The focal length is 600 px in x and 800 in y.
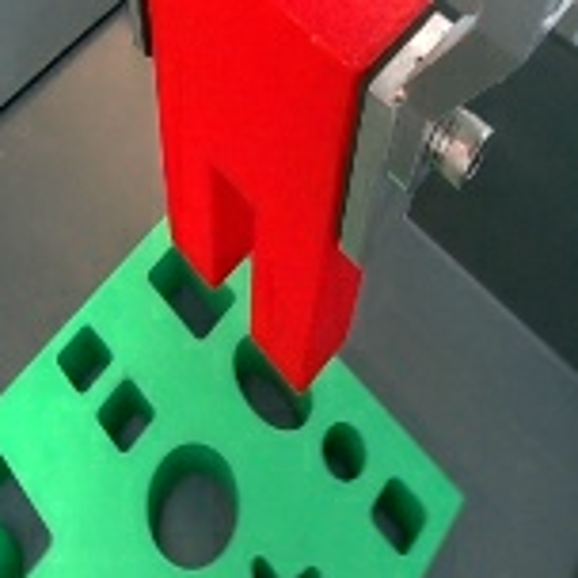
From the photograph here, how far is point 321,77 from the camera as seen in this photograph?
113 mm

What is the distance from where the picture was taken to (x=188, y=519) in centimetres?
38.4

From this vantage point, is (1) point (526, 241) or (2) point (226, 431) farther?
(1) point (526, 241)

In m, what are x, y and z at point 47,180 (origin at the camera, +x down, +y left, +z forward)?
(-0.066, 0.196, 0.462)

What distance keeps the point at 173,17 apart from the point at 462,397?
349 millimetres

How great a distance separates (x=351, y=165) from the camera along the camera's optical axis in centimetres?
12.5

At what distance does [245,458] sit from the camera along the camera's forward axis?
0.353 meters

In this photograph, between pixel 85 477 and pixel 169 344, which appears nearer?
pixel 85 477

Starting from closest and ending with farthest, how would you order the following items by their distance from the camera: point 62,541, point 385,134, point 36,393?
point 385,134, point 62,541, point 36,393

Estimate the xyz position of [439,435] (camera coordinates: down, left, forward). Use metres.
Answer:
(0.074, -0.102, 0.424)

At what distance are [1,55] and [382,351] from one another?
0.362 meters

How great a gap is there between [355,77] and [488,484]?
1.160 feet

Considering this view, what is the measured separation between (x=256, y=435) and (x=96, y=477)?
9.4cm

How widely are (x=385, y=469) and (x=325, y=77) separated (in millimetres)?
276

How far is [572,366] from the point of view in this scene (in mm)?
452

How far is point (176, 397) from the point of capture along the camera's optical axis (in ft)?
1.184

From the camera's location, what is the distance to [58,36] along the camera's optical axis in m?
0.502

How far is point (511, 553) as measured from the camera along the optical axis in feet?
1.319

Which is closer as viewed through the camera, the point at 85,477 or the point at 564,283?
the point at 85,477

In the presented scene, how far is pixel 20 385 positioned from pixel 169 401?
9.1cm

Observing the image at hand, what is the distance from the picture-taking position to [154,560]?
327 mm

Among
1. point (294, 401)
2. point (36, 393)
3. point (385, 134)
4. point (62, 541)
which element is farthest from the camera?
point (294, 401)

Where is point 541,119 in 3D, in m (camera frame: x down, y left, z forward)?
(-0.082, -0.162, 0.392)
